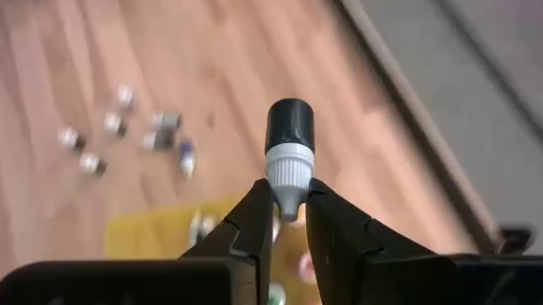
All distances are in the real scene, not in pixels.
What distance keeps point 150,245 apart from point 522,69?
1.94 m

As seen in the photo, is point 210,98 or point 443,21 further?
point 443,21

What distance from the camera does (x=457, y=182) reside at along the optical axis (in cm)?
45.0

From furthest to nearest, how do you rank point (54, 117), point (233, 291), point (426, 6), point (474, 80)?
point (426, 6) > point (474, 80) > point (54, 117) > point (233, 291)

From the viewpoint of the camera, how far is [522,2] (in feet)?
5.56

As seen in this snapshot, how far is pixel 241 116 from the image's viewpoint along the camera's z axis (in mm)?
474

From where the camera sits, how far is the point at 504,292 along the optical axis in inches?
1.46

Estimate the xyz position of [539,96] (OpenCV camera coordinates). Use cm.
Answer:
(133.6, -27.8, 152.7)

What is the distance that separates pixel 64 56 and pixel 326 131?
44.4 cm

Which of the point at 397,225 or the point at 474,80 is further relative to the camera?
the point at 474,80

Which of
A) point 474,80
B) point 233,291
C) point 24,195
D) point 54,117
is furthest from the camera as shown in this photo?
point 474,80

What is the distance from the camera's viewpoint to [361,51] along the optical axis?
0.52 m

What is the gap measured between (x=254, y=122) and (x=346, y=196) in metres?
0.18

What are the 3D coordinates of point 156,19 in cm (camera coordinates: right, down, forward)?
(-19.9, -23.2, 51.8)

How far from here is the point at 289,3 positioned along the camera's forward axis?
54.3cm

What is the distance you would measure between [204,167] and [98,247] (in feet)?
0.57

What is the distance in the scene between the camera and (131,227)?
41.6cm

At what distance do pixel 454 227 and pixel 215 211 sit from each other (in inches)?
13.47

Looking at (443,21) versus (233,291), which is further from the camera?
(443,21)

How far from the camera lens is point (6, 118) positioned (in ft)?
1.47

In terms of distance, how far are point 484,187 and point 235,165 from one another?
137.2 cm

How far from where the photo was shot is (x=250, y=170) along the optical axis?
449 mm

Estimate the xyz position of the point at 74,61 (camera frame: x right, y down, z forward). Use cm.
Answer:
(-32.3, -14.9, 48.4)
